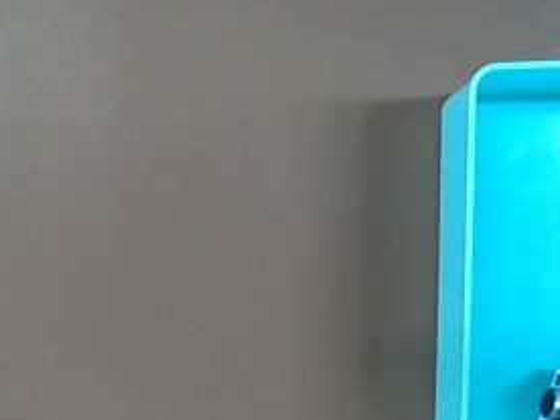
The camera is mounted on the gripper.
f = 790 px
[INFO] the spot at 252,3 depth from viewpoint: 53.6 cm
[INFO] est. distance the spot at 252,3 to the spot at 102,264: 20.3 cm
[INFO] the spot at 102,264 range from camera: 53.9 cm
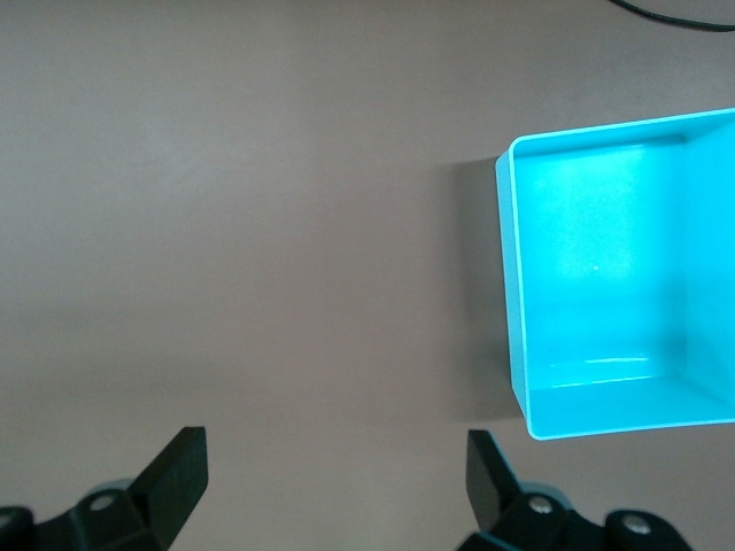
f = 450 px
[INFO] the spot at 221,285 depth from viewpoint: 56.1 cm
[INFO] est. distance the spot at 221,285 to the spot at 462,55: 39.9 cm
[INFO] the spot at 508,520 range from camera: 10.0 cm
